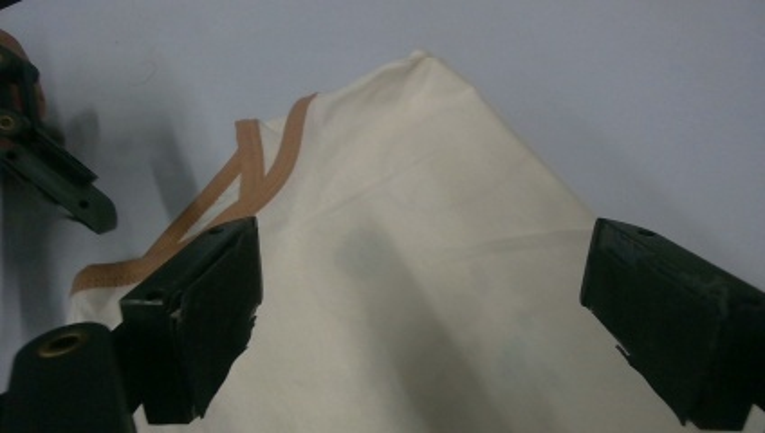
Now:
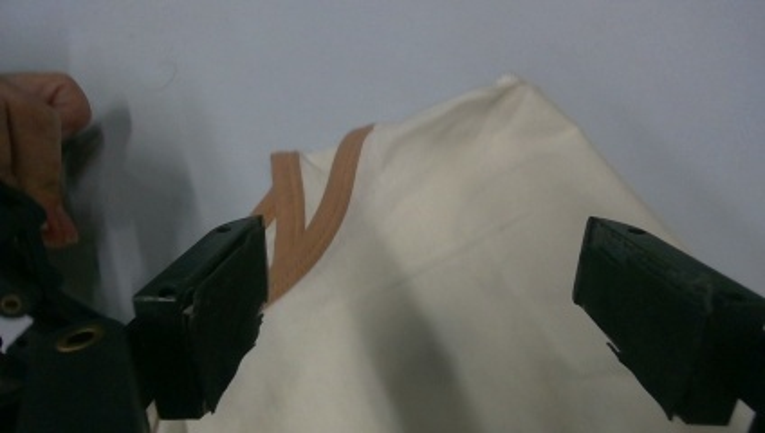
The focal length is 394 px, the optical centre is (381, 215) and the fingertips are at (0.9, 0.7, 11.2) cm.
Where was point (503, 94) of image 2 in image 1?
[415, 64]
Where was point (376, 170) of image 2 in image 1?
[319, 127]
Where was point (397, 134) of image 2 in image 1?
[335, 99]
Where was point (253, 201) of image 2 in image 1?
[222, 159]
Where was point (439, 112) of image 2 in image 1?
[367, 81]
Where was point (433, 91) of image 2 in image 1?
[363, 65]
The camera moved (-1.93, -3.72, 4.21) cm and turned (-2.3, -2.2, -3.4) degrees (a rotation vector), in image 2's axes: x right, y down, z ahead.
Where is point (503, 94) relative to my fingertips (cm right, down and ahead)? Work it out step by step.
Same point in image 1: (415, 64)
Lens distortion: small
Corrected for the turn = (415, 64) rotated by (2.3, 2.2, 3.4) degrees = (441, 48)
Disparity in x = 441 - 503 = -62 px
Pixels from centre = 441 - 381 = 60 px
Depth = (focal length * move right - pixels from centre * move ahead) / disparity = (394 * (-1.93) - 60 * 4.21) / (-62) = (-760.42 - 252.6) / (-62) = -1013.02 / (-62) = 16.3 cm
Right of the camera = (x - centre x) * depth / focal length = (503 - 381) * 16.3 / 394 = 5.0 cm
Down from the camera = (y - centre y) * depth / focal length = (94 - 215) * 16.3 / 394 = -5.0 cm
Offset = (right, down, depth) - fingertips = (5.0, -5.0, 16.3) - (0.9, 0.7, 11.2) = (4.1, -5.7, 5.1) cm
Would the fingertips close on that exact spot? no
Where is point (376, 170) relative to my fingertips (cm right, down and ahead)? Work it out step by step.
Same point in image 1: (319, 127)
Lens distortion: small
Corrected for the turn = (319, 127) rotated by (2.3, 2.2, 3.4) degrees = (340, 108)
Disparity in y = 108 - 170 = -62 px
Pixels from centre = 108 - 215 = -107 px
Depth = (focal length * move down - pixels from centre * move ahead) / disparity = (394 * (-3.72) - (-107) * 4.21) / (-62) = (-1465.68 - (-450.47)) / (-62) = -1015.21 / (-62) = 16.4 cm
Right of the camera = (x - centre x) * depth / focal length = (376 - 381) * 16.4 / 394 = -0.2 cm
Down from the camera = (y - centre y) * depth / focal length = (170 - 215) * 16.4 / 394 = -1.9 cm
Offset = (right, down, depth) - fingertips = (-0.2, -1.9, 16.4) - (0.9, 0.7, 11.2) = (-1.1, -2.6, 5.2) cm
Would the fingertips close on that exact spot? no
